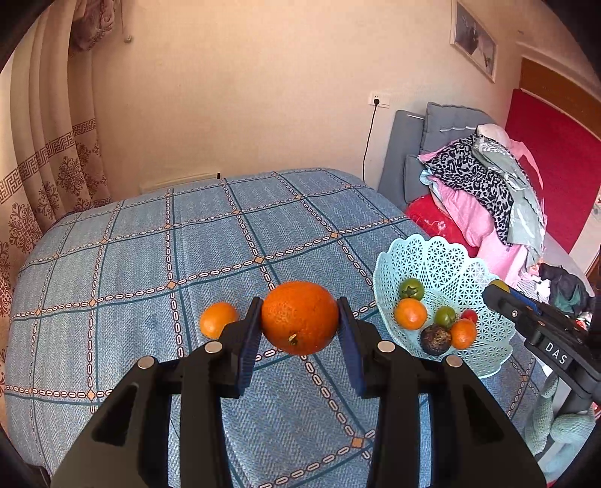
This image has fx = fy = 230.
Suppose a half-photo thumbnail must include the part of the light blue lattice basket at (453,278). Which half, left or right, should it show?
right

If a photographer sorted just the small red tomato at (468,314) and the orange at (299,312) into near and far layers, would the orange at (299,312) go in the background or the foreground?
the foreground

